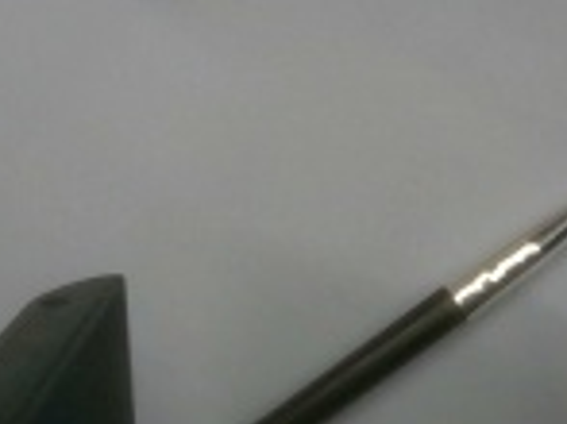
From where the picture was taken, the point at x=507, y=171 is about 126 millimetres away.
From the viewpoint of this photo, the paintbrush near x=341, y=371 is 121 millimetres away.
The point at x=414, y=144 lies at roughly 128 millimetres from the camera.
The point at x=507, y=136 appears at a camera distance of 127 millimetres.
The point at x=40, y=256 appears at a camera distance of 129 millimetres.
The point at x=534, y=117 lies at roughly 127 millimetres from the camera.
